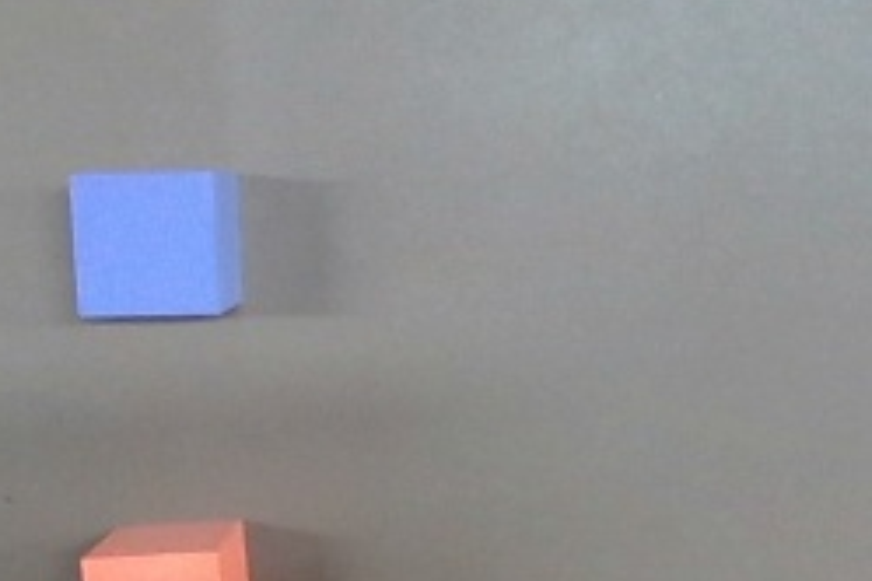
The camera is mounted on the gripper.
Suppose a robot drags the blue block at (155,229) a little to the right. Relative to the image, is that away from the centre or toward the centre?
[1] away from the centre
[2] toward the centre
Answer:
[2]
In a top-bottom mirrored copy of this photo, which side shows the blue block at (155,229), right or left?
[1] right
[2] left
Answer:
[2]
